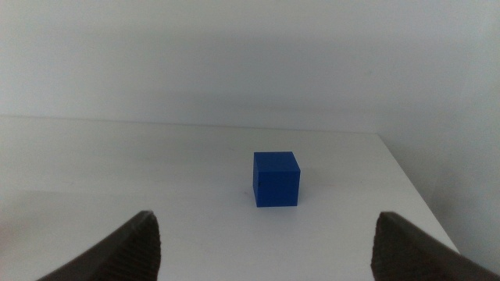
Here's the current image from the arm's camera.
### tcp to the blue cube along the approach axis, how far
Report lengths in m.
around 0.274 metres

### Lateral offset direction of the blue cube relative to the TCP: left or right?
right

